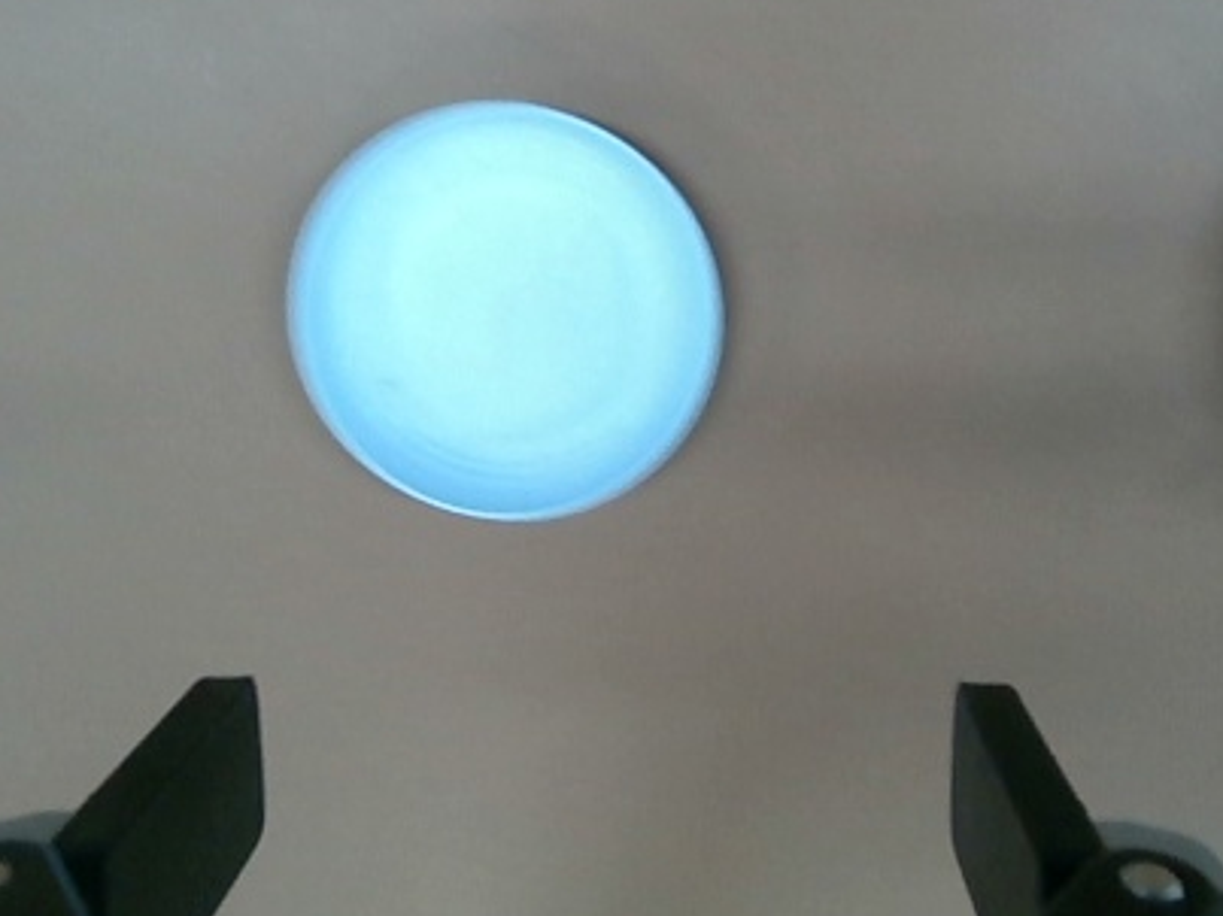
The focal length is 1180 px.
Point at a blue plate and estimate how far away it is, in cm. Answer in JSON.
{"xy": [505, 301], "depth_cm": 57.0}
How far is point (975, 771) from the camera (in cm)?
13.7
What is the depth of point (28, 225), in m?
0.569
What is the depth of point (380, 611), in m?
0.606
